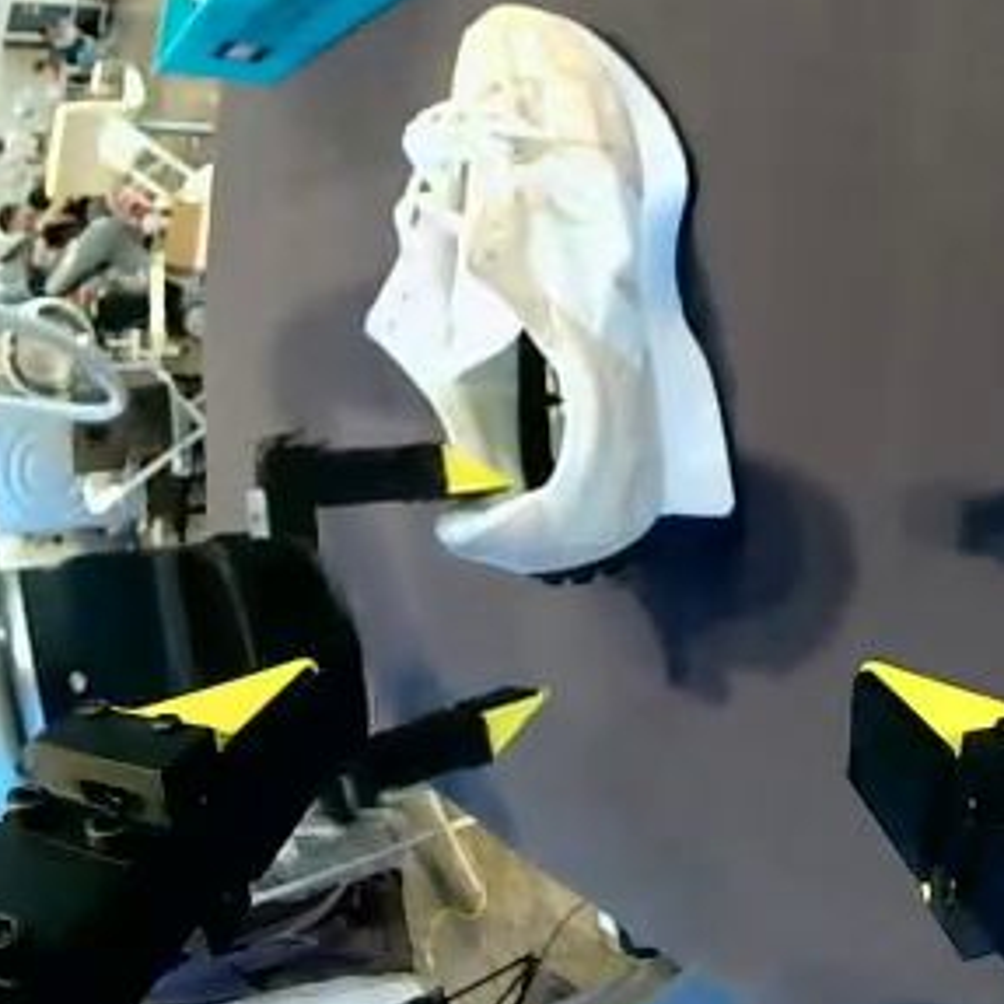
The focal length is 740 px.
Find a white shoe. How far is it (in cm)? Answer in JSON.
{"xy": [536, 215], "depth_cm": 27.8}
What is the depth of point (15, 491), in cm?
248.2
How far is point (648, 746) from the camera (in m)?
0.372
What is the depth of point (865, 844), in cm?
27.7
